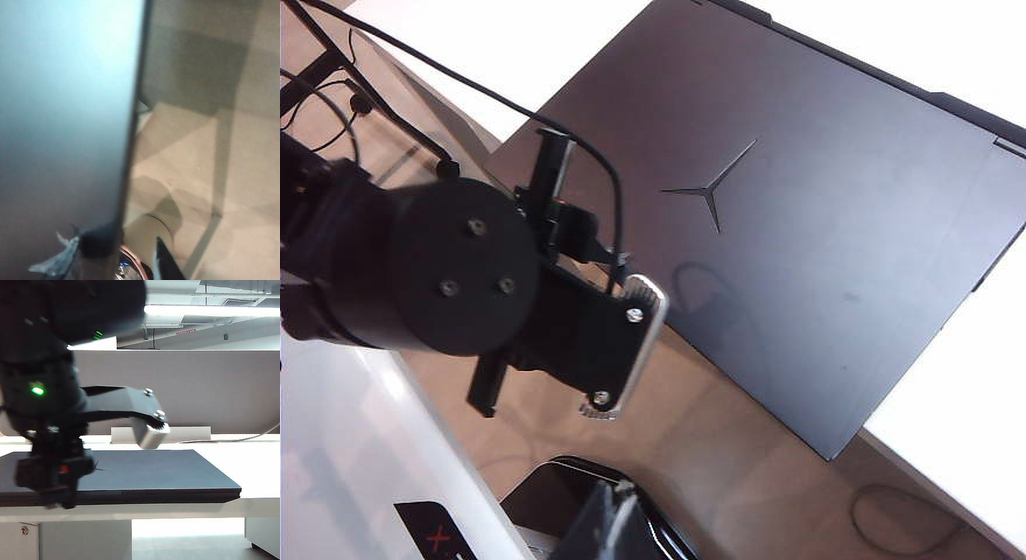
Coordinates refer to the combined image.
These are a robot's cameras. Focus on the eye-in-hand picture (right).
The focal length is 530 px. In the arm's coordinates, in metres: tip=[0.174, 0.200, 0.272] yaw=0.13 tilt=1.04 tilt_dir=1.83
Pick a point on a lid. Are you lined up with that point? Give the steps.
Lid: pixel (829, 222)
Going straight down, the gripper lands at: (738, 531)
Gap right in the picture ≈ 0.072 m
Gap up in the picture ≈ 0.189 m
Picture right, in the arm's axes = (cos(yaw), sin(yaw)) = (cos(0.13), sin(0.13)) = (0.992, 0.130)
Picture up, in the arm's axes = (-sin(yaw), cos(yaw)) = (-0.130, 0.992)
Move = gap right · picture right + gap up · picture up = 0.072 · (0.992, 0.130) + 0.189 · (-0.130, 0.992) = (0.047, 0.197) m
Target = tip + move = (0.174, 0.200) + (0.047, 0.197) = (0.221, 0.397) m
Length of the move = √(0.047² + 0.197²) = 0.203 m
Lined up (within 0.02 m)? 0.203 ≥ 0.02, so no
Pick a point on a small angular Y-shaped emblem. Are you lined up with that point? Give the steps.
Small angular Y-shaped emblem: pixel (710, 191)
Going straight down, the gripper lands at: (738, 531)
Gap right in the picture ≈ -0.008 m
Gap up in the picture ≈ 0.226 m
Picture right, in the arm's axes = (cos(yaw), sin(yaw)) = (cos(0.13), sin(0.13)) = (0.992, 0.130)
Picture up, in the arm's axes = (-sin(yaw), cos(yaw)) = (-0.130, 0.992)
Move = gap right · picture right + gap up · picture up = -0.008 · (0.992, 0.130) + 0.226 · (-0.130, 0.992) = (-0.037, 0.223) m
Target = tip + move = (0.174, 0.200) + (-0.037, 0.223) = (0.137, 0.423) m
Length of the move = √((-0.037)² + 0.223²) = 0.226 m
Lined up (within 0.02 m)? 0.226 ≥ 0.02, so no
